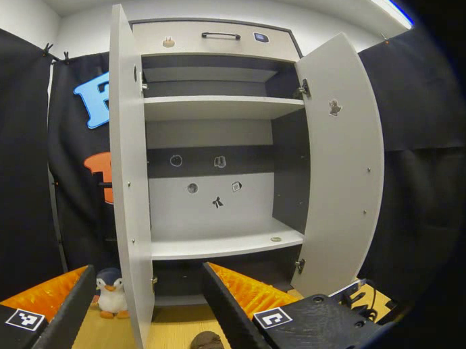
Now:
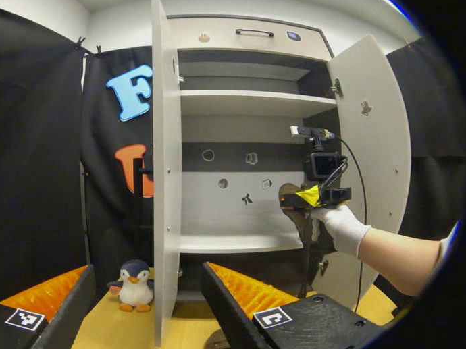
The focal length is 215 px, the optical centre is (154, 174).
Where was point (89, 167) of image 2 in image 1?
[59, 176]
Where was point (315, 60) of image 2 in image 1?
[283, 61]
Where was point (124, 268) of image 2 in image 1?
[100, 276]
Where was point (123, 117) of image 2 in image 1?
[90, 124]
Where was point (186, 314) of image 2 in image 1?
[167, 319]
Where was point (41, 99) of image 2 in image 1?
[9, 109]
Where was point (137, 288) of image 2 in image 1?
[115, 296]
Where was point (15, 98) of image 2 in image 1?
out of view
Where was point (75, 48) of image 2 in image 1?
[42, 55]
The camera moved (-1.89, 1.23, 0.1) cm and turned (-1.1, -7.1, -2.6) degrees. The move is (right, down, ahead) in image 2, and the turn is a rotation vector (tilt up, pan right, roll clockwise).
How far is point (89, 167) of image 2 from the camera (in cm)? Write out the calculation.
Same point in image 1: (59, 176)
Lens distortion: too large to triangulate
Estimated depth ≈ 103.4 cm
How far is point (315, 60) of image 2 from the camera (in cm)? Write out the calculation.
Same point in image 1: (283, 61)
Lens distortion: too large to triangulate
Estimated depth ≈ 40.8 cm
